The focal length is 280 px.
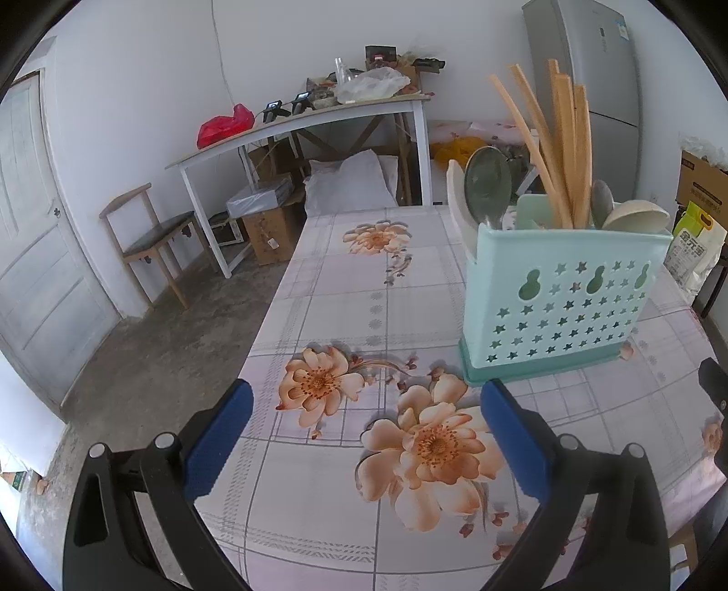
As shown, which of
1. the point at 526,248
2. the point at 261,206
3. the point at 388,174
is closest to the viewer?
the point at 526,248

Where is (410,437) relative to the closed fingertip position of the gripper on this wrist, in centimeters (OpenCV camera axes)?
(3.6, 6.7, 6.7)

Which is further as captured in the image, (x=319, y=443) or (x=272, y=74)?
(x=272, y=74)

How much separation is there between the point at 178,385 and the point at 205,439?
1.104 m

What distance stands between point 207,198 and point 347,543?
2.219m

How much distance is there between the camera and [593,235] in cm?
12.2

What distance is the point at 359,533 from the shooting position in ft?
0.467

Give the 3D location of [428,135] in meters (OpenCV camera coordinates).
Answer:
(0.433, -1.145, 1.601)

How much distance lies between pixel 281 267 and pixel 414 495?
137.2 centimetres

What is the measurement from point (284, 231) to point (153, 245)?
0.678 m

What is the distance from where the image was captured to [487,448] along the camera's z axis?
17.6 cm

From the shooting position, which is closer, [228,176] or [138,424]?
[138,424]

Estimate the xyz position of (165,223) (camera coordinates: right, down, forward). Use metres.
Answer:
(-1.140, -0.468, 1.254)

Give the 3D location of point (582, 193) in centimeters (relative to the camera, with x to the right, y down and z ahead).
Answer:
(11.3, -5.8, 10.4)

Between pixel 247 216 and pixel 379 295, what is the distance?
1182 mm

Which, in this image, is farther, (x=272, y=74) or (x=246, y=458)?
(x=272, y=74)

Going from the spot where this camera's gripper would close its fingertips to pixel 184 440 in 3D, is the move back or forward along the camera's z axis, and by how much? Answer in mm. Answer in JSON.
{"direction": "back", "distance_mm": 66}

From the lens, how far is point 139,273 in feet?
4.127

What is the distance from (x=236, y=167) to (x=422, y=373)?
235.7 centimetres

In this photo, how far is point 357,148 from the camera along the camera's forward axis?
163.1 centimetres

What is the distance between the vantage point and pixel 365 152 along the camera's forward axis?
135.4 centimetres

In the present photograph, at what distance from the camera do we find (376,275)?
372 millimetres

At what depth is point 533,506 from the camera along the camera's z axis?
0.130 m

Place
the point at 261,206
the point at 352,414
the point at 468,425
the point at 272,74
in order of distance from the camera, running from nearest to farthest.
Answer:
the point at 468,425, the point at 352,414, the point at 261,206, the point at 272,74

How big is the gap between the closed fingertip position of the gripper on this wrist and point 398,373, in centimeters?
12.4

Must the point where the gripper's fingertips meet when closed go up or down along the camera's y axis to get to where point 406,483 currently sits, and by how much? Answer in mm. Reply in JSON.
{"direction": "down", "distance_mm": 91}

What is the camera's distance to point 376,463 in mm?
184
